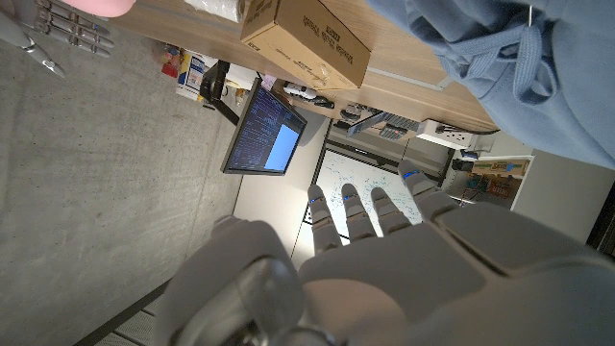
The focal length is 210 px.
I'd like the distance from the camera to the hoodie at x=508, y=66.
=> approximately 20.0 cm
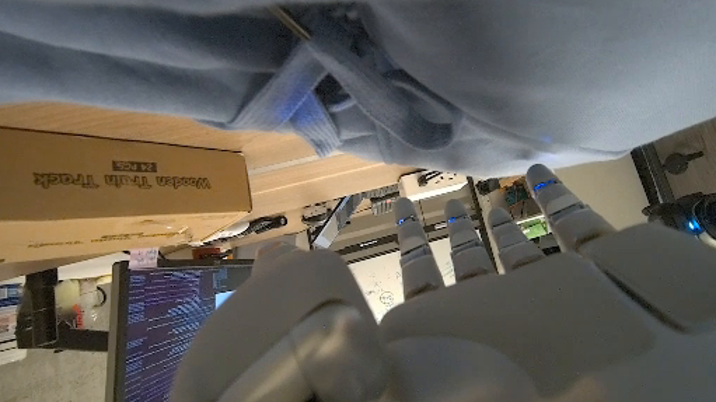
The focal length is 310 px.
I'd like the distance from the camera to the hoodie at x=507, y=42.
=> approximately 8.4 cm
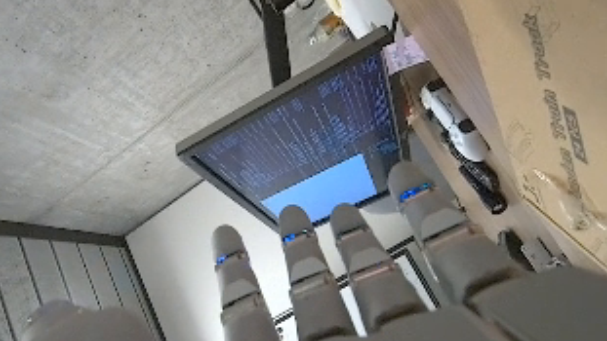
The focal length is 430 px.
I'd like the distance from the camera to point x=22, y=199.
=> approximately 168.6 cm
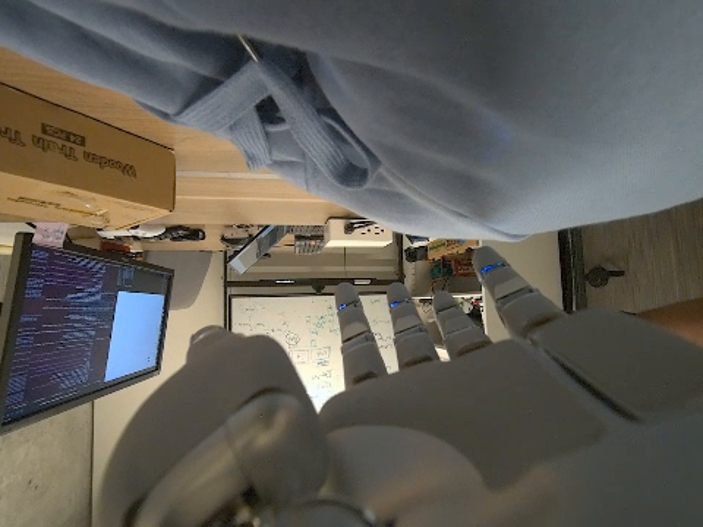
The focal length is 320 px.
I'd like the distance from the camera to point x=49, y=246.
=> approximately 66.7 cm
